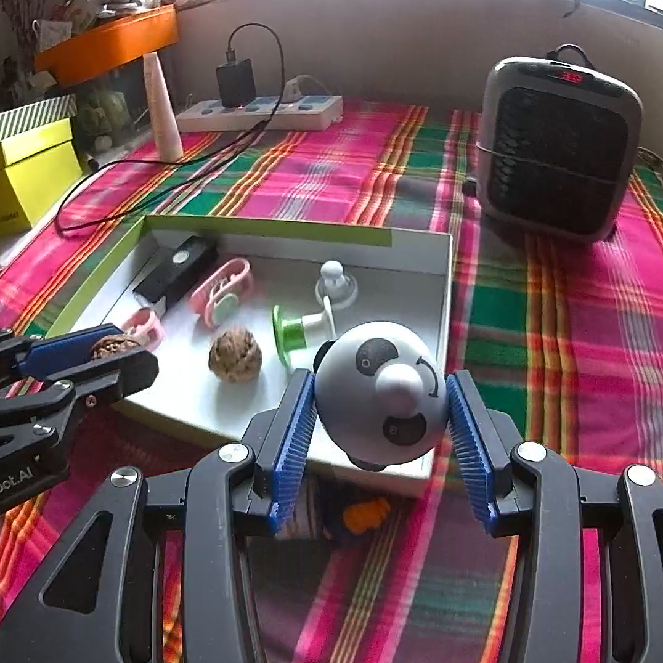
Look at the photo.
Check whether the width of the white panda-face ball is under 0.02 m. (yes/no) no
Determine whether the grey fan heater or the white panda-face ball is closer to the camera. the white panda-face ball
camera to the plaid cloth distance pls approximately 0.208 m
